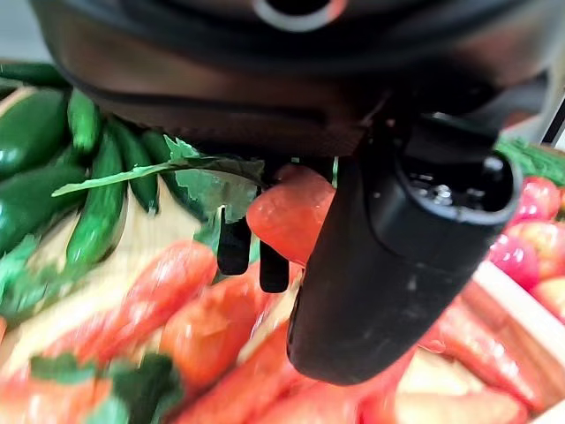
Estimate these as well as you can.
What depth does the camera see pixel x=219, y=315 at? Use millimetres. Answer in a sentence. Along the camera's viewing axis, pixel x=219, y=315 is 155 millimeters out.
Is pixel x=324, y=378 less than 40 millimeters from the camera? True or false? false
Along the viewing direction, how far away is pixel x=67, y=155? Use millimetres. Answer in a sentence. The depth of pixel x=67, y=155 is 256 millimeters.
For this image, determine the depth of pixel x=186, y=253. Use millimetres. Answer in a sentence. Looking through the camera, pixel x=186, y=253 is about 185 millimeters away.
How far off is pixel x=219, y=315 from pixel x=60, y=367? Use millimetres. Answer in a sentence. The estimated distance from pixel x=219, y=315 to pixel x=60, y=367 is 73 millimeters.
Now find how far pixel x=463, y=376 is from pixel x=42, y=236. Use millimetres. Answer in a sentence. distance from pixel x=42, y=236 to pixel x=463, y=376 is roughly 315 millimeters
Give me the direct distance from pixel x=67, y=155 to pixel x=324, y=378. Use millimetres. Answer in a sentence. The distance separating pixel x=67, y=155 and pixel x=324, y=378 is roughly 307 millimeters.
